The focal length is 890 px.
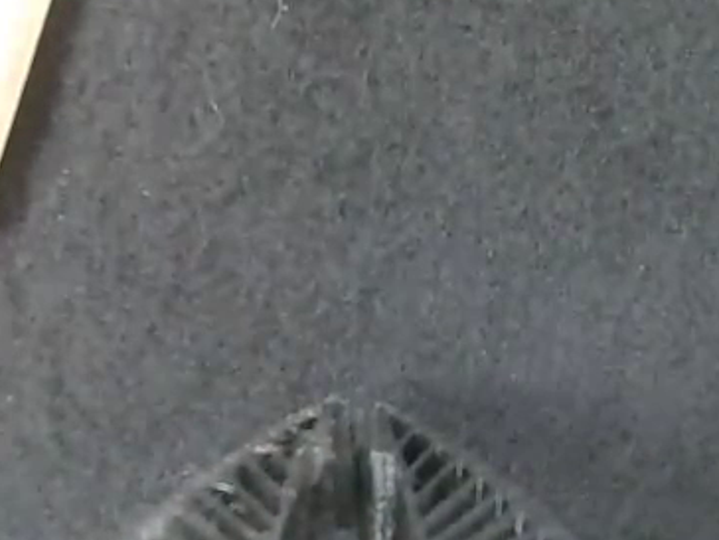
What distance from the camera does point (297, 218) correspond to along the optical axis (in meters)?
0.16

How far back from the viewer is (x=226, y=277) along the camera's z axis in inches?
6.20

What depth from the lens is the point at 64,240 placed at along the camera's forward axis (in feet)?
0.52

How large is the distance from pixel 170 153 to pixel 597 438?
0.09 metres

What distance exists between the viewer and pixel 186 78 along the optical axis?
0.16 m

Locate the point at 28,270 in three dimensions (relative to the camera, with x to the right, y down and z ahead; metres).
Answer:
(-0.057, 0.000, 0.158)

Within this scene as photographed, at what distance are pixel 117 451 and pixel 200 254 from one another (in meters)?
0.04

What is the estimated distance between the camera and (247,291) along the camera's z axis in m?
0.16

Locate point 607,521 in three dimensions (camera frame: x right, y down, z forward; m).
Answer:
(0.039, 0.040, 0.140)

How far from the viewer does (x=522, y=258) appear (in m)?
0.16

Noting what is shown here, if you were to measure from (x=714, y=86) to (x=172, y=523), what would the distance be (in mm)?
118

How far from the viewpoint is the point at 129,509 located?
14.4 cm

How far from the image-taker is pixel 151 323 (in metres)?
0.16

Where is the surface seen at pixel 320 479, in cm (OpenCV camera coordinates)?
(-0.5, 2.7, 11.6)

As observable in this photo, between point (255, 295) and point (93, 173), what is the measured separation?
0.04 m

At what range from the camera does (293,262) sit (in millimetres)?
157

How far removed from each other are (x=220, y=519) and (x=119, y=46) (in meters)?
0.09

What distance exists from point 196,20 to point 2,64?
33 mm
